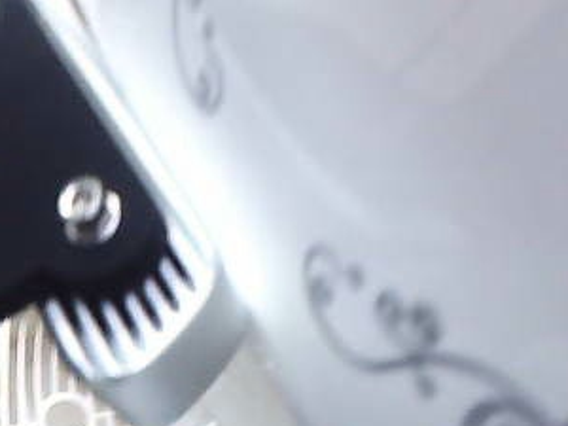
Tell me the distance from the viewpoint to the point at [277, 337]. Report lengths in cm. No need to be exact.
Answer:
12 centimetres
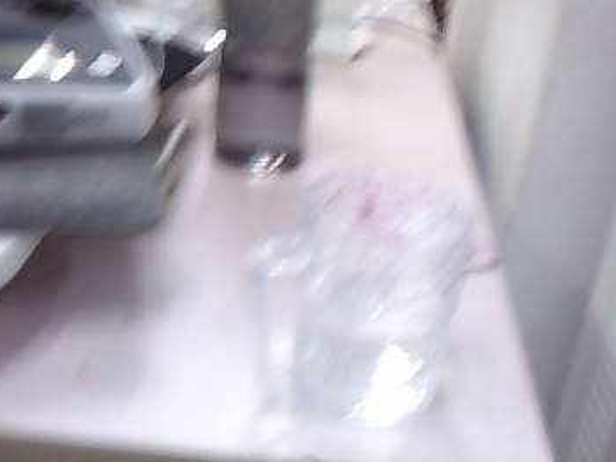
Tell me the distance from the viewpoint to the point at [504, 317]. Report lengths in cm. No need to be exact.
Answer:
45 centimetres
